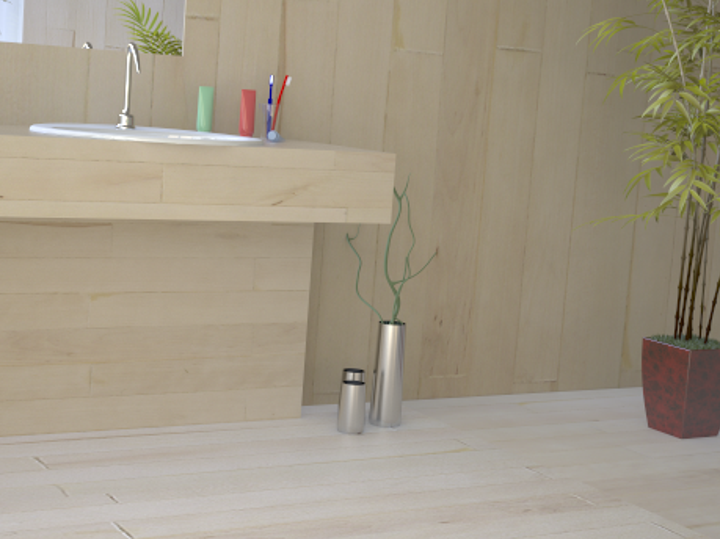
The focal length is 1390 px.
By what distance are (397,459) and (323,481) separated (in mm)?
307

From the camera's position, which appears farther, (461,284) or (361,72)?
(461,284)

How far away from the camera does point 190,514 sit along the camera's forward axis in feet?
9.72

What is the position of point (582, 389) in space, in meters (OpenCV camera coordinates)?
(0.73, 0.40, 4.59)

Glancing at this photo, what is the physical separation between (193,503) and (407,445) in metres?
0.81

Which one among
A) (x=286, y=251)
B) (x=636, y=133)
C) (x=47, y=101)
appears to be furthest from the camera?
(x=636, y=133)

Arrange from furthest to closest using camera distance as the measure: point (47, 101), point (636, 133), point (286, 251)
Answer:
point (636, 133)
point (286, 251)
point (47, 101)

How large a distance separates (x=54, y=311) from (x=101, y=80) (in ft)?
2.02

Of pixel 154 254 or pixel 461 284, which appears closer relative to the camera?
pixel 154 254

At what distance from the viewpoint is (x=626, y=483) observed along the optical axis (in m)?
3.48

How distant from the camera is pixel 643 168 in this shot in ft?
15.0

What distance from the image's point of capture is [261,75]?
3.83m

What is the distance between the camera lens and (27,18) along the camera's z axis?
3.49 m

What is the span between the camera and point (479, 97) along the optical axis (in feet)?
13.8

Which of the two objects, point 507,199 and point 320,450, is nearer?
point 320,450

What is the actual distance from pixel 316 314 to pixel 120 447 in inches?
31.9

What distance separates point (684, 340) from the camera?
4.05 meters

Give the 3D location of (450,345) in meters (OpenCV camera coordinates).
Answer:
(0.28, 0.23, 4.29)

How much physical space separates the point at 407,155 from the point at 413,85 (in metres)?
0.21

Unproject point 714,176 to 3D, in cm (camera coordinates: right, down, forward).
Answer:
(102, -27, 400)

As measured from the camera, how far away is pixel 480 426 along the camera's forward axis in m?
3.96

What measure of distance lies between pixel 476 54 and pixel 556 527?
165 cm

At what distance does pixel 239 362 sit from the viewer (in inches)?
149
